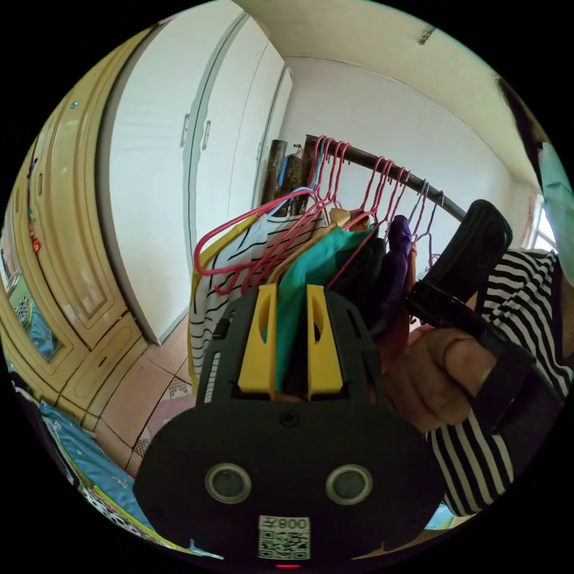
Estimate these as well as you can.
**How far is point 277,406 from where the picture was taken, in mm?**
roughly 50 millimetres

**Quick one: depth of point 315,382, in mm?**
roughly 63 millimetres

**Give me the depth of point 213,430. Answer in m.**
roughly 0.041 metres

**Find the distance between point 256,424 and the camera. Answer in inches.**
roughly 1.8 inches

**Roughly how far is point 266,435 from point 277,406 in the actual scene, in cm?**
roughly 1.1 centimetres

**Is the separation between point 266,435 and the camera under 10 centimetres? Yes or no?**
yes

